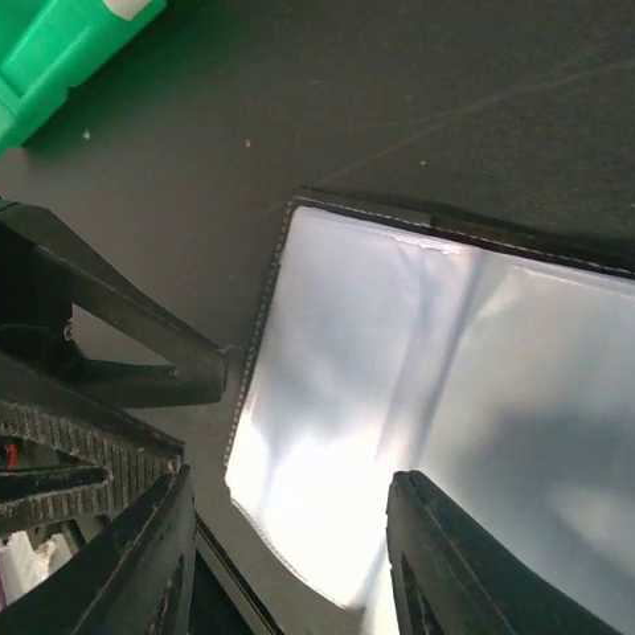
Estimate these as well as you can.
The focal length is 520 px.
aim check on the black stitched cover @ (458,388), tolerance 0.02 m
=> Nope.
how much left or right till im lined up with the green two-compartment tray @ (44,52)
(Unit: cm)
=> Approximately 11.8 cm left.
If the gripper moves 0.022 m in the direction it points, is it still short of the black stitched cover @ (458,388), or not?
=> Yep.
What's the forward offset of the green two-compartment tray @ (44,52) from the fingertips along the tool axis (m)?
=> Something like 0.204 m.
